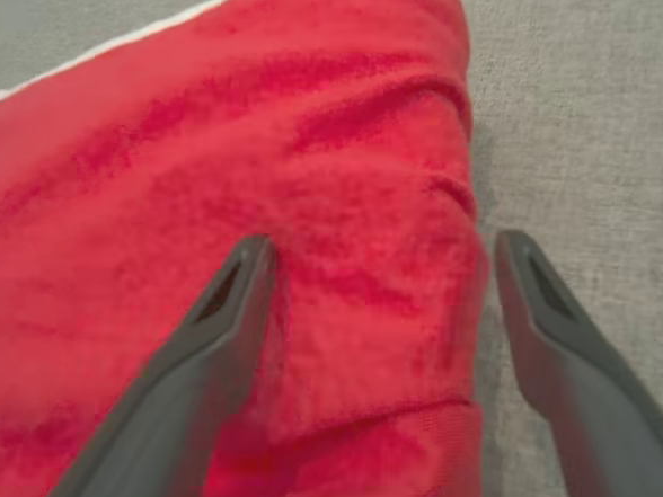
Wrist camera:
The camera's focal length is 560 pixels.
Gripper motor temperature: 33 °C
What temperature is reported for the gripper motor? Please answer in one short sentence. The reported gripper motor temperature is 33 °C.
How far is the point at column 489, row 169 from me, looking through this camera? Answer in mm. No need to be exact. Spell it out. One hundred fifty-two millimetres.
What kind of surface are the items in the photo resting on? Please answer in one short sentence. They are resting on a grey surface that looks like woven fabric.
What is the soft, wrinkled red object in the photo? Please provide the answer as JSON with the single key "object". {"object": "piece of fabric"}
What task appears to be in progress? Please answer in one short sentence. The gripper appears to be handling a piece of red cloth.
